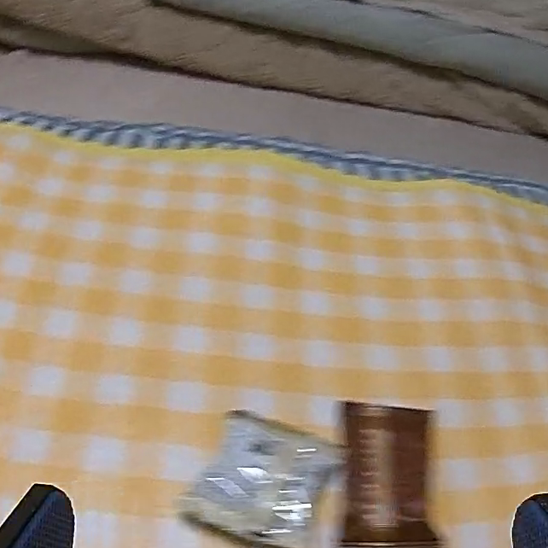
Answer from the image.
If a cover slid in from the right edge of the image, would the brown snack bar be hidden before or after the silvery white packet located at [259, 498]? before
Reading the image from right to left, which do you come to first, the brown snack bar or the silvery white packet located at [259, 498]? the brown snack bar
